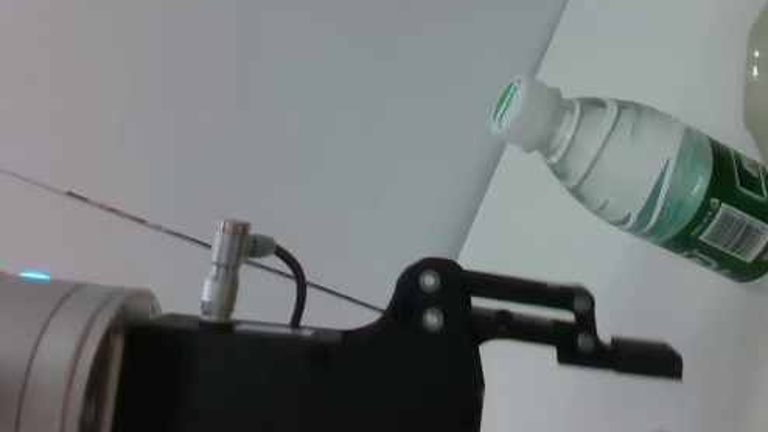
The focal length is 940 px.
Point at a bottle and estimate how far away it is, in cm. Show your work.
Pixel: (650, 174)
Edge pixels: (637, 235), (692, 127)
Size in pixels = sqrt((692 - 637)**2 + (235 - 127)**2) = 121 px
Actual size ~ 5.7 cm
Distance from the camera = focal length * actual size / size in pixels = 940 * 5.7 / 121 = 44.3 cm
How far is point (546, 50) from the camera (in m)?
0.947
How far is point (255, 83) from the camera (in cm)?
85.2
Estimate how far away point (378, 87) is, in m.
0.891
